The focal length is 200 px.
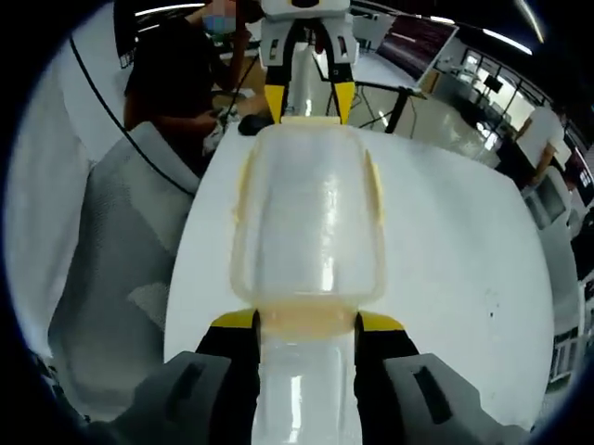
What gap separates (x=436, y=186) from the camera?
1.255 ft

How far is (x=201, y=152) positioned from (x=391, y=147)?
0.627 metres

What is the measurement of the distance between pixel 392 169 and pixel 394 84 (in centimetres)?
23.5

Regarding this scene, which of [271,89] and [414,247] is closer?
[271,89]

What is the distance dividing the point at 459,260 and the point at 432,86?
4694 millimetres

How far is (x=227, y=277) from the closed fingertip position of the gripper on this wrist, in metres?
0.175

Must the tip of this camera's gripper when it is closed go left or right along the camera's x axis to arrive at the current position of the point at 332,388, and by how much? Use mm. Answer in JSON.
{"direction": "right", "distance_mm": 25}

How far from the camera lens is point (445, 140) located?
2.024m

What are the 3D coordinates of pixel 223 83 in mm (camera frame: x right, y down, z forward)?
(-387, -673, 691)

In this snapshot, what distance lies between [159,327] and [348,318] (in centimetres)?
30.6

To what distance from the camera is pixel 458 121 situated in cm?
258.9

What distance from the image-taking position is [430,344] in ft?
0.705

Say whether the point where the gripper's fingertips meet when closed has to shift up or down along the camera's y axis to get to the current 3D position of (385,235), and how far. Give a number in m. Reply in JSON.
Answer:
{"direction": "up", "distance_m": 0.038}

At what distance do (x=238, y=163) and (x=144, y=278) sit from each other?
10.96 inches

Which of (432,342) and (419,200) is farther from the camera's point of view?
(419,200)

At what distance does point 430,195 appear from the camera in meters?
0.365

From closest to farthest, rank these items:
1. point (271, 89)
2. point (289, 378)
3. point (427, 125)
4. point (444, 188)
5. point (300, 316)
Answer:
point (300, 316), point (271, 89), point (289, 378), point (444, 188), point (427, 125)

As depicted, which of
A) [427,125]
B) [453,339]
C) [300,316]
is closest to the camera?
[300,316]

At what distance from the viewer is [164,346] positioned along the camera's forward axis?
7.45 inches

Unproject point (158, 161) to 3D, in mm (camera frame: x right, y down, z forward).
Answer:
(-247, -108, 250)

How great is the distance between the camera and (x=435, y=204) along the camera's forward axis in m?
0.353

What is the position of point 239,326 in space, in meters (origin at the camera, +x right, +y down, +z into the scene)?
(-0.033, 0.051, 0.086)

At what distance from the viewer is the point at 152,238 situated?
0.823ft

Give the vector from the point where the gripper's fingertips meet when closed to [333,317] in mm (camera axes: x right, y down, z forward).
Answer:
(6, 1, -17)

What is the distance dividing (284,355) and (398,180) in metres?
0.383

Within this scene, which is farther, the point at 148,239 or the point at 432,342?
the point at 148,239

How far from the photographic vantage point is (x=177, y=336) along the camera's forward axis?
0.201m
